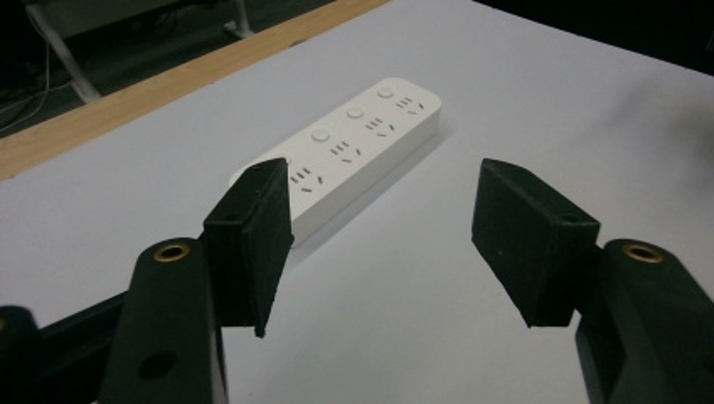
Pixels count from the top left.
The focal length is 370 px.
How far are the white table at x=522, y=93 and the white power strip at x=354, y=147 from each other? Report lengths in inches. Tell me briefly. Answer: 8.8 in or so.
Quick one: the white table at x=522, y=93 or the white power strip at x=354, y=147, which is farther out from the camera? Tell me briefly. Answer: The white table lies farther out.
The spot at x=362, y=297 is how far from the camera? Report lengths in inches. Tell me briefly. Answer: It's about 9.8 in away.
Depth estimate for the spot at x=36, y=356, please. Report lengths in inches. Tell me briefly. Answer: Roughly 2.3 in.
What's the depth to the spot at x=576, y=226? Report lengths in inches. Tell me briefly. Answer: About 2.9 in.
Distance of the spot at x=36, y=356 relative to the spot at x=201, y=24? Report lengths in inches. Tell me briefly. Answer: About 94.5 in, straight-line.
